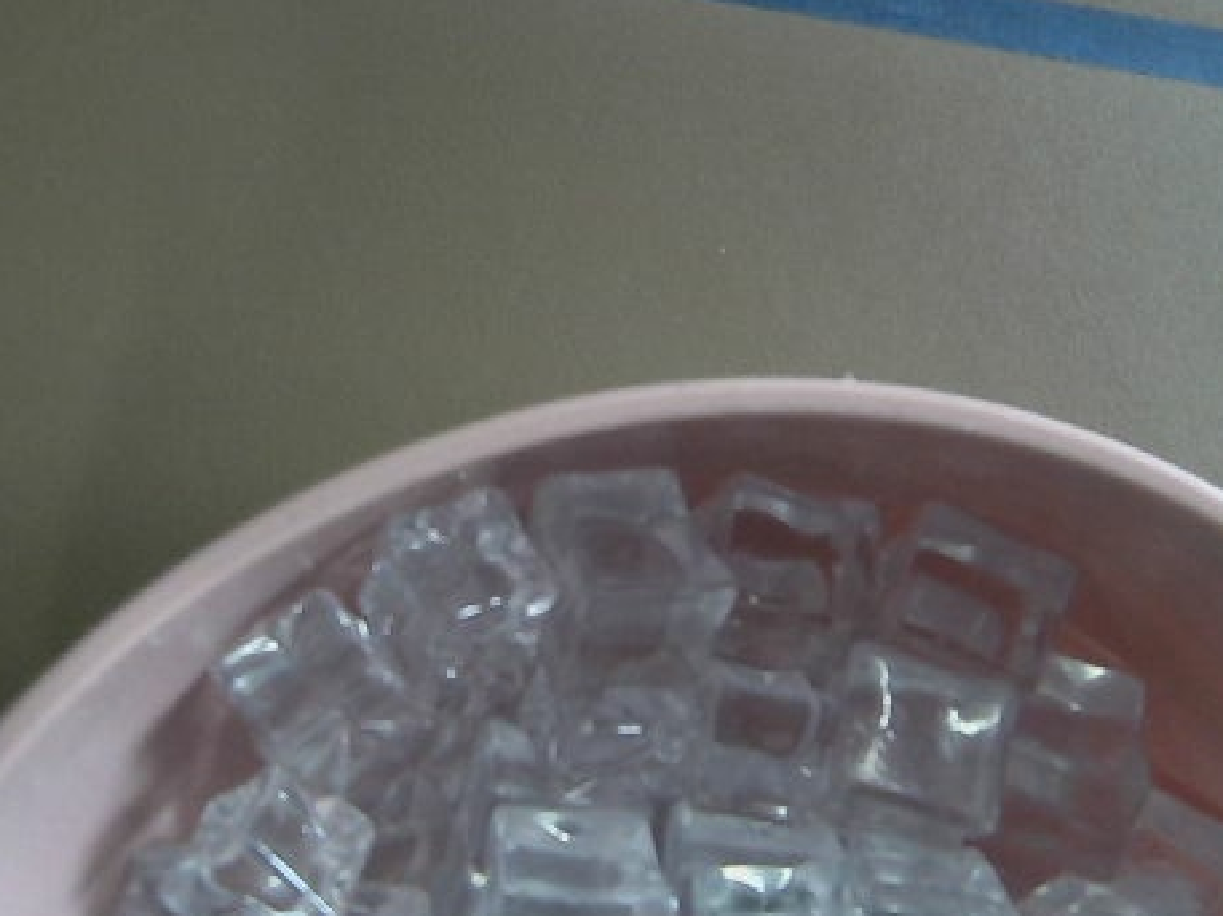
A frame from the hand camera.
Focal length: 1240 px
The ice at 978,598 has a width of 1.8 cm.
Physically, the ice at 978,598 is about 2.6 cm in length.
